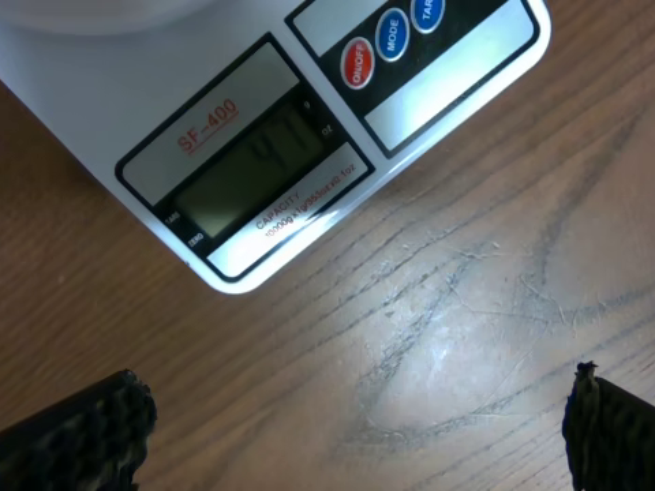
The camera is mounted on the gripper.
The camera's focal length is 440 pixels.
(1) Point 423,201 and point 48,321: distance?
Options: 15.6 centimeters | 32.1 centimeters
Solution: 15.6 centimeters
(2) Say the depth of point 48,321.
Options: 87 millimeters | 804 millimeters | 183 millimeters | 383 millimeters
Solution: 183 millimeters
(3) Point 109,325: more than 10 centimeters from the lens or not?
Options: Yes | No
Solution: Yes
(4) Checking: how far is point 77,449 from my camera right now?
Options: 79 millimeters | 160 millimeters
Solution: 79 millimeters
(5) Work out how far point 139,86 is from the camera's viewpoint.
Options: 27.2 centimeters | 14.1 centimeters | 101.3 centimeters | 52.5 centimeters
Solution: 14.1 centimeters
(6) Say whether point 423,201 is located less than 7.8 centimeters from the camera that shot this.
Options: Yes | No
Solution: No
